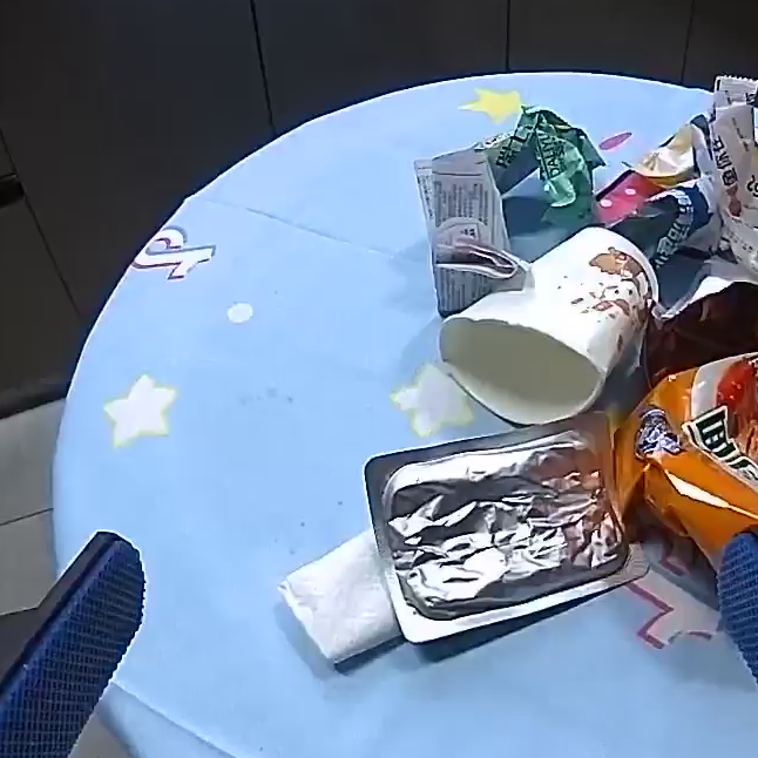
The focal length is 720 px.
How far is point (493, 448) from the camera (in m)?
0.257
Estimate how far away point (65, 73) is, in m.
0.710
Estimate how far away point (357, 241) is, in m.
0.390
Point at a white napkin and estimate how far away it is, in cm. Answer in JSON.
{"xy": [340, 601], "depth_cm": 23.5}
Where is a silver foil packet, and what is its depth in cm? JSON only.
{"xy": [498, 527], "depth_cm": 24.9}
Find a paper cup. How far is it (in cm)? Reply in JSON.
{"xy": [536, 352], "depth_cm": 27.1}
